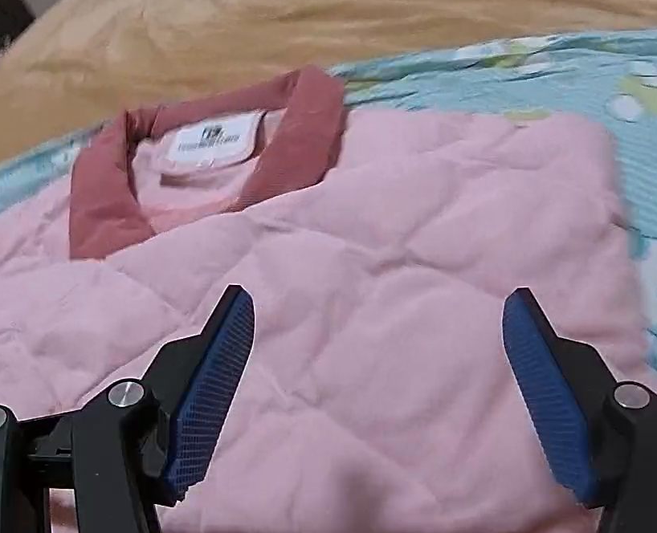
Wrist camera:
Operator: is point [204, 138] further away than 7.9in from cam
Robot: Yep
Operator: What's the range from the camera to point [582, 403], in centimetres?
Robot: Around 7.7cm.
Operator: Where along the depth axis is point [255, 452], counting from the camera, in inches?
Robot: 7.3in from the camera.
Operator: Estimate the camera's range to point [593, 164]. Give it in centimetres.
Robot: Roughly 20.7cm.
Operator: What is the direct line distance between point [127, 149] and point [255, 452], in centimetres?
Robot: I get 28.8cm.
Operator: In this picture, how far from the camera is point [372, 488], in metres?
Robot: Looks like 0.171m.
